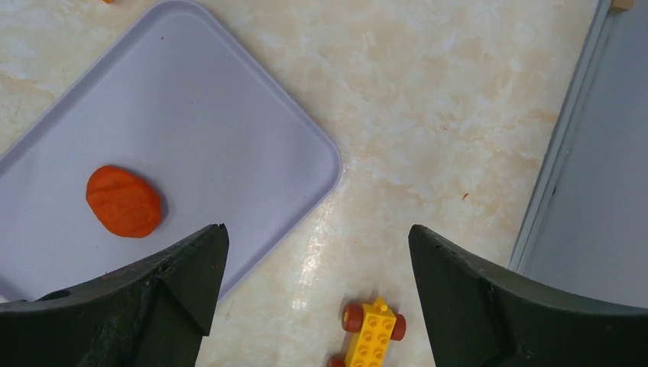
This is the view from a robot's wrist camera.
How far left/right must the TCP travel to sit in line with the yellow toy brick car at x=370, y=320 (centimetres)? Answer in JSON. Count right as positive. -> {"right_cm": 4.9}
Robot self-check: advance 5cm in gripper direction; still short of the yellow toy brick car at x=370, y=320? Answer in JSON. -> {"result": false}
